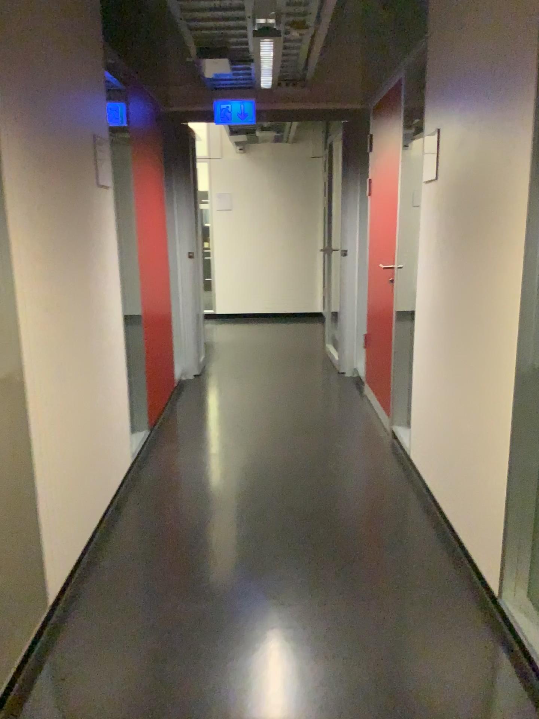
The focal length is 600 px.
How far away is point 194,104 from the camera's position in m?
4.73

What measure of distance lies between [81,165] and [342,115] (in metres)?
3.06

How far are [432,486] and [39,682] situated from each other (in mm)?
1758

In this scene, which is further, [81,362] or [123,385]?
[123,385]

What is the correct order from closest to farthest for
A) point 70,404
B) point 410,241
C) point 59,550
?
1. point 59,550
2. point 70,404
3. point 410,241

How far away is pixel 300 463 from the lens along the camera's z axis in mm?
3365

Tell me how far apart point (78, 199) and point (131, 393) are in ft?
4.34

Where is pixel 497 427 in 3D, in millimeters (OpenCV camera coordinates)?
(730, 241, 1906)

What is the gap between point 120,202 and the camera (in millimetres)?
3205

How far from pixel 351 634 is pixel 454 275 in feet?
4.51

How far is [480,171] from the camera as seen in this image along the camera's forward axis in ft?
6.74

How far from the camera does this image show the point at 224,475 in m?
3.22

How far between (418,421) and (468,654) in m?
1.16

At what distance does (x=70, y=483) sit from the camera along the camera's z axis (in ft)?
7.29

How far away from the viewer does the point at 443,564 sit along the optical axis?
2.36 metres

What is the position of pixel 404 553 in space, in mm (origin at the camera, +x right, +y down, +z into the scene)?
(555, 823, 2436)

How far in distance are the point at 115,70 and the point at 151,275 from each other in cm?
124

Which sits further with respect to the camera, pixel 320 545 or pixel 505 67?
pixel 320 545

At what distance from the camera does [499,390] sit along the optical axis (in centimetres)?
187

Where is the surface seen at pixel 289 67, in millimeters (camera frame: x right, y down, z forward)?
(136, -1850, 3885)

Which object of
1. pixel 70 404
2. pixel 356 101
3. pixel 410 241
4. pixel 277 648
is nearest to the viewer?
pixel 277 648

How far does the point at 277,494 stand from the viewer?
2.98 m

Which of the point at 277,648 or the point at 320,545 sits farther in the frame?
the point at 320,545
